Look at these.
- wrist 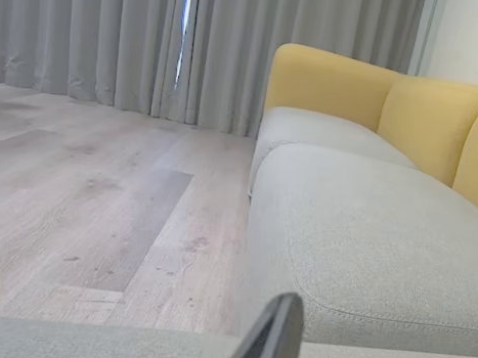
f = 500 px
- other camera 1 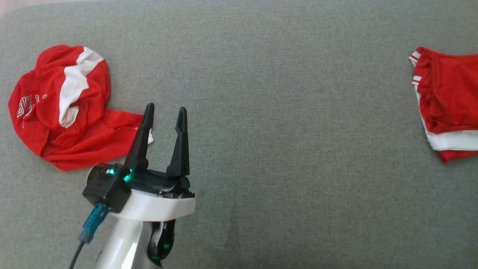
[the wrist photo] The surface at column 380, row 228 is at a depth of 0.75 m.
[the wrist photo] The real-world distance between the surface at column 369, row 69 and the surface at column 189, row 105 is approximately 1.36 m.
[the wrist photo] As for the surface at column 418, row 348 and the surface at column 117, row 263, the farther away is the surface at column 117, row 263.
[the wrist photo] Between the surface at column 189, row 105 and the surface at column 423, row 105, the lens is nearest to the surface at column 423, row 105.
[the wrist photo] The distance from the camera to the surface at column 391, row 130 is 2.42 m.
